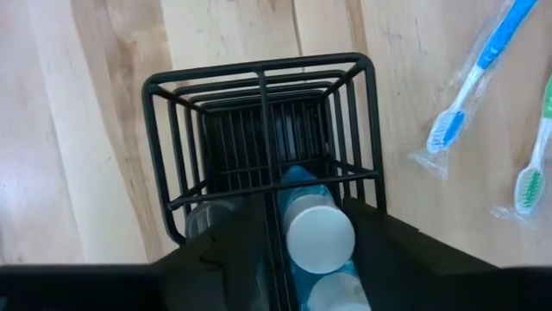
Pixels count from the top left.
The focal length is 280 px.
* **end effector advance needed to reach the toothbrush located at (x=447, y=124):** 8.8 cm
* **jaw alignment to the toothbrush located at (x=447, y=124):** Right 10.4 cm, up 1.3 cm
